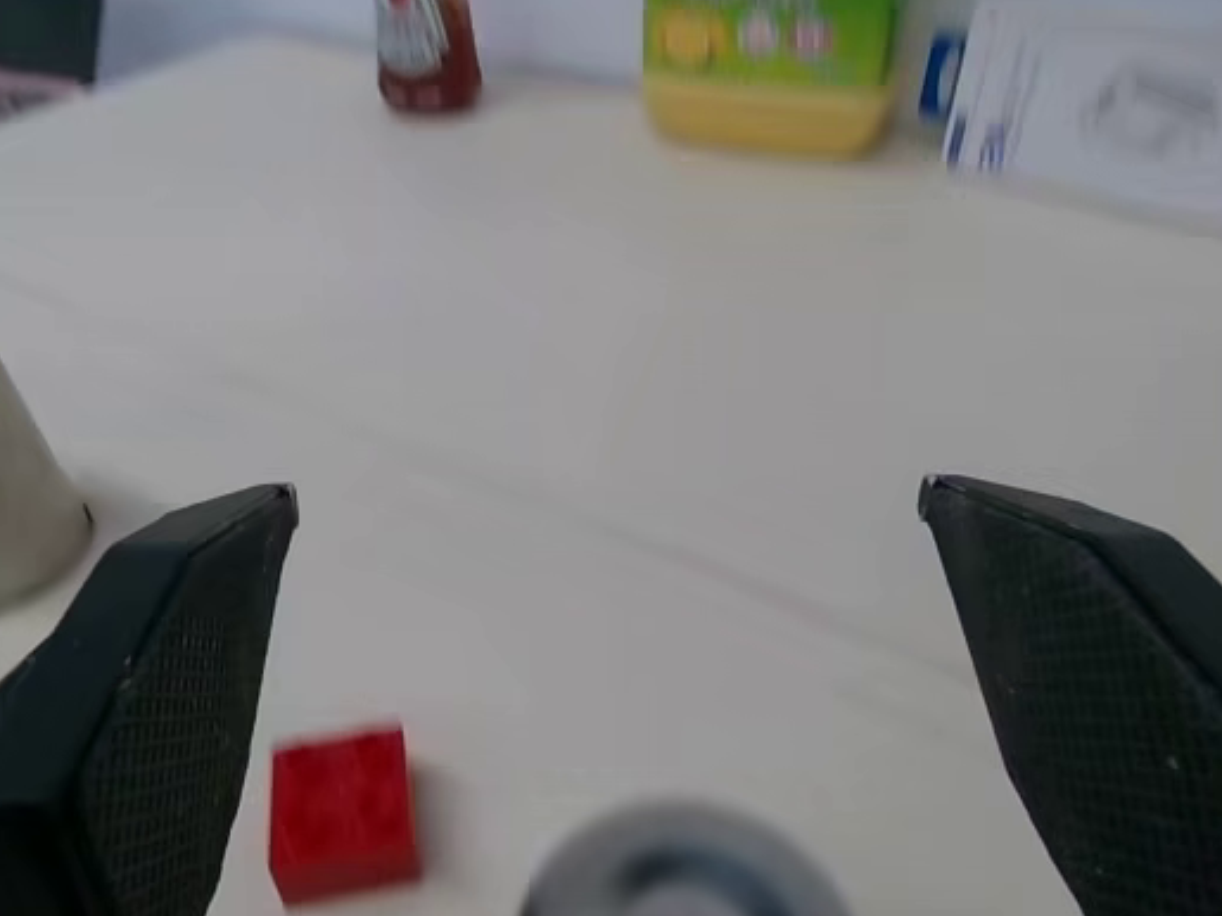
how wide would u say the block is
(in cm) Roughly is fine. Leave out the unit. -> 3
